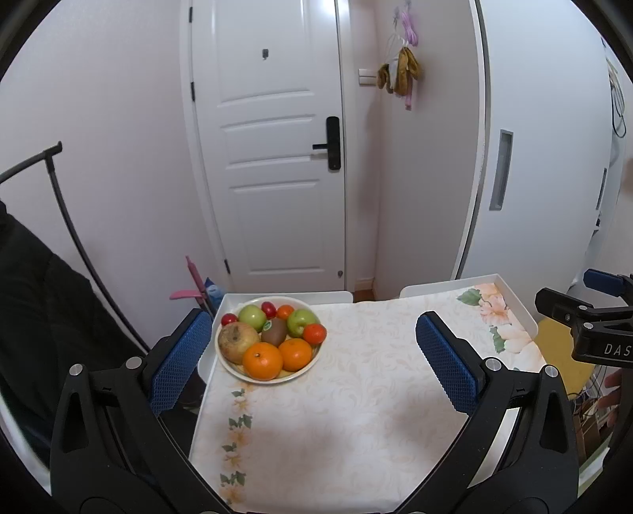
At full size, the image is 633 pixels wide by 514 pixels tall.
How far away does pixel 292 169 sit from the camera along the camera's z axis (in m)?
1.20

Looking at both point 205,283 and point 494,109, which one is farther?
point 205,283

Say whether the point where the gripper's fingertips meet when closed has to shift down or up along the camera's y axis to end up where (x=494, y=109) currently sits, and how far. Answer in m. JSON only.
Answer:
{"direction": "up", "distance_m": 0.314}

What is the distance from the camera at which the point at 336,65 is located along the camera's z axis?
3.049 ft

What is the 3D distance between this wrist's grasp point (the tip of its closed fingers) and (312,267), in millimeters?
1377

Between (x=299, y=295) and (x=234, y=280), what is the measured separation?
118.6 centimetres

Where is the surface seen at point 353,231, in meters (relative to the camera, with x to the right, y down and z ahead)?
(0.220, -0.062, 1.376)

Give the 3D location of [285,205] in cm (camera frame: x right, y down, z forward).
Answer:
(-16.0, -19.5, 129.5)

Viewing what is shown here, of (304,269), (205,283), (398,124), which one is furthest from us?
(304,269)

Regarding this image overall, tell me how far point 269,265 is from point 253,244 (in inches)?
6.93

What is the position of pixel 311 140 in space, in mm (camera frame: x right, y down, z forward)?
(-16, -499, 1122)

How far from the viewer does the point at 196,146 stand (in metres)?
1.10

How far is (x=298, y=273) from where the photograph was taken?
1.52m

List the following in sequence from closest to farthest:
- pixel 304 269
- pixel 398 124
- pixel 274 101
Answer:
pixel 398 124
pixel 274 101
pixel 304 269

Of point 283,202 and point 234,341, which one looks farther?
point 283,202

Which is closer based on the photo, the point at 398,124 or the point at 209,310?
the point at 209,310

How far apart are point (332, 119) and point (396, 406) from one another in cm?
113.3

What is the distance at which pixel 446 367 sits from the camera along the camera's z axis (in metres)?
0.08

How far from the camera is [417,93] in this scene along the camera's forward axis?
24.19 inches

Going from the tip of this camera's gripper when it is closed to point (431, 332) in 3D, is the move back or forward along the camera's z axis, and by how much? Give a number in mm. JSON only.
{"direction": "back", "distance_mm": 40}

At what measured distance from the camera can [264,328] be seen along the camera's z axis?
39.9 centimetres

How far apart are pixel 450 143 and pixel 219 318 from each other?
0.66m

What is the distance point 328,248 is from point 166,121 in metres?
1.12

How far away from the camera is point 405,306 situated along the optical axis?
1.562 feet

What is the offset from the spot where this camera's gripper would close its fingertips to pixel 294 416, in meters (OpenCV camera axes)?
(-0.031, 0.222, 0.159)

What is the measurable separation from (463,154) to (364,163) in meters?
0.76

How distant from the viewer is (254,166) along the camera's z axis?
1.19m
